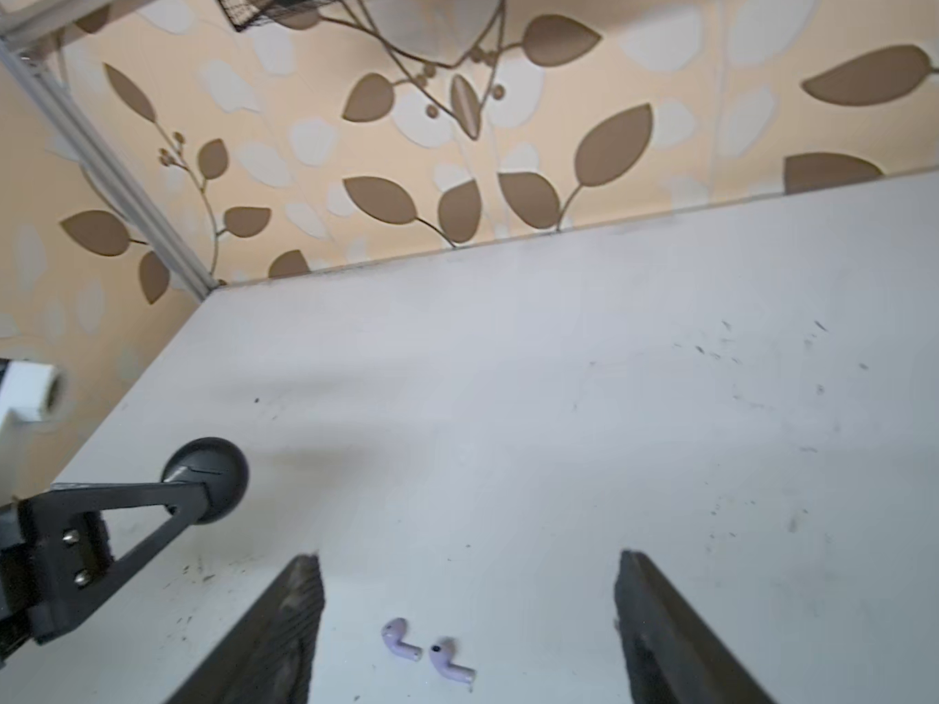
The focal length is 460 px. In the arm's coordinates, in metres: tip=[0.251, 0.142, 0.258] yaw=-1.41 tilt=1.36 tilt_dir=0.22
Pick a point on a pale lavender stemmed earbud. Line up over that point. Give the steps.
Pale lavender stemmed earbud: pixel (439, 653)
Going straight down, the gripper lands: below the image
Offset right in the image: about -0.097 m
Offset up in the image: about 0.066 m
Image right, in the arm's axes = (cos(yaw), sin(yaw)) = (cos(-1.41), sin(-1.41)) = (0.160, -0.987)
Image up, in the arm's axes = (-sin(yaw), cos(yaw)) = (0.987, 0.160)
Move = offset right * image right + offset up * image up = -0.097 * (0.160, -0.987) + 0.066 * (0.987, 0.160) = (0.050, 0.106) m
New position = tip + move = (0.251, 0.142) + (0.050, 0.106) = (0.301, 0.248) m
Length of the move = sqrt(0.050^2 + 0.106^2) = 0.117 m
Lined up before moving (within 0.02 m)? 0.117 >= 0.02, so no
